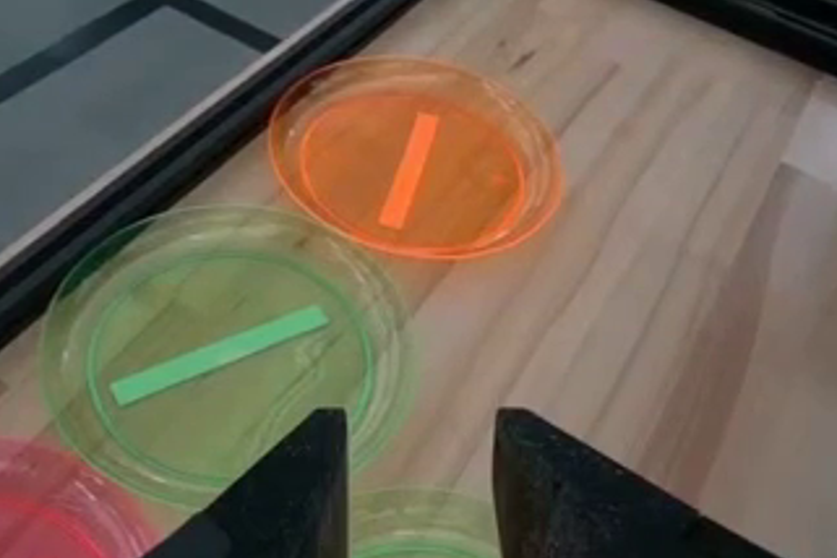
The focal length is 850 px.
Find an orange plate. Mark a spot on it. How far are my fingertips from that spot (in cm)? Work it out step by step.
Where the fingertips would meet: pixel (437, 455), depth ≈ 11.0 cm
Orange plate: pixel (413, 155), depth ≈ 46.3 cm
Ahead = object depth − fingertip depth = 46.3 − 11.0 = 35.3 cm
Right of the fingertips ≈ 2.0 cm
Down from the fingertips ≈ -10.3 cm
Straight-line distance = √(ahead² + right² + down²) = √(35.3² + 2.0² + (-10.3)²) = 36.8 cm
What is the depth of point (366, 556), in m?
0.317
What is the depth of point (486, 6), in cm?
57.0
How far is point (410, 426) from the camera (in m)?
0.357
